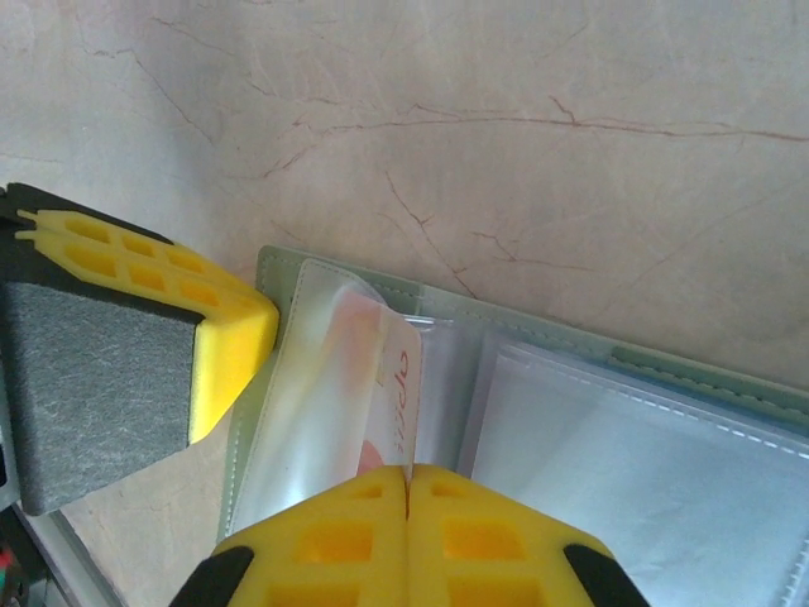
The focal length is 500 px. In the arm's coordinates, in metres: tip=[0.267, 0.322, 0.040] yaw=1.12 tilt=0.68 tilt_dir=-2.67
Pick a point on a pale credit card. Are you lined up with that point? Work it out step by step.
Pale credit card: at (398, 380)
Where the gripper would land if it went straight down: (473, 446)
Error right in the picture ≈ -0.008 m
Error up in the picture ≈ 0.018 m
Picture right, in the arm's axes = (cos(yaw), sin(yaw)) = (cos(1.12), sin(1.12)) = (0.436, 0.900)
Picture up, in the arm's axes = (-sin(yaw), cos(yaw)) = (-0.900, 0.436)
Move = error right * picture right + error up * picture up = -0.008 * (0.436, 0.900) + 0.018 * (-0.900, 0.436) = (-0.020, 0.001) m
New position = tip + move = (0.267, 0.322) + (-0.020, 0.001) = (0.247, 0.323) m
Length of the move = sqrt((-0.020)^2 + 0.001^2) = 0.02002 m
Lined up (within 0.02 m)? 0.02002 >= 0.02, so no
